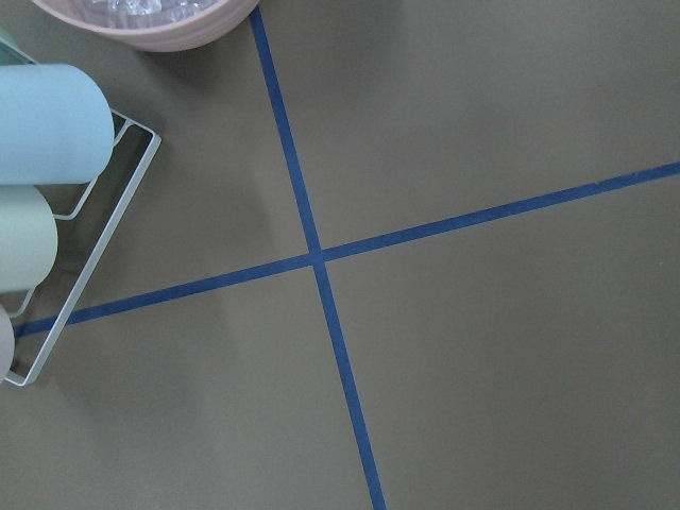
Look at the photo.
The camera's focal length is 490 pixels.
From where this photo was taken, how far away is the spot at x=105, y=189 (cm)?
40.4

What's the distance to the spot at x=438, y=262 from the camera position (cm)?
40.1

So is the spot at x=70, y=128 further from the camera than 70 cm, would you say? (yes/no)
No.

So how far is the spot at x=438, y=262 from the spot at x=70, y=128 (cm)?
27.5

